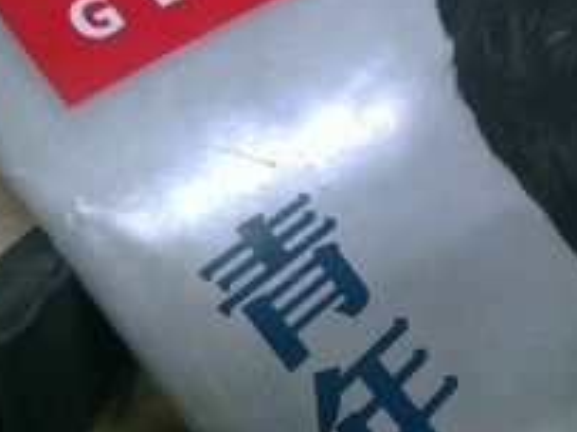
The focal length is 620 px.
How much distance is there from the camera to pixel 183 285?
0.067 meters

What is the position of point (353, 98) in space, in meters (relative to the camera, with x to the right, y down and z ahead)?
(0.010, -0.017, 0.089)

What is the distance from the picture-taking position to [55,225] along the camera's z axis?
0.224ft

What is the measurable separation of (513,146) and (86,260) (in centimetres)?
6.6

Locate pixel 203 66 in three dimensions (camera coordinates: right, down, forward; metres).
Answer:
(-0.010, -0.018, 0.076)

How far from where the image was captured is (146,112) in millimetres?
71

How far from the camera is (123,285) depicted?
0.221 ft

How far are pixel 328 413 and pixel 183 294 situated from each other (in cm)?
2.0

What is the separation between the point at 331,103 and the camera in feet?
0.287

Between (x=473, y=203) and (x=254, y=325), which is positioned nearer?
(x=254, y=325)

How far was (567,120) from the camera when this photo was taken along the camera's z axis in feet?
0.334

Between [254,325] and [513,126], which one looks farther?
[513,126]

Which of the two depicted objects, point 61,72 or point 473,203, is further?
point 473,203

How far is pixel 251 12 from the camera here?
8.6 cm

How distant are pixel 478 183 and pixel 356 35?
0.096 ft

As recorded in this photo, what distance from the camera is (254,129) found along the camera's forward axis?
0.246 feet

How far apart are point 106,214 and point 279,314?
2.2cm

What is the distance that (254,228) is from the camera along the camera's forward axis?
7.1 centimetres

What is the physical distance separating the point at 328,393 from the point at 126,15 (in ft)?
0.162

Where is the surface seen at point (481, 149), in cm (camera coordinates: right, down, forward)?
(3.0, -1.0, 9.4)
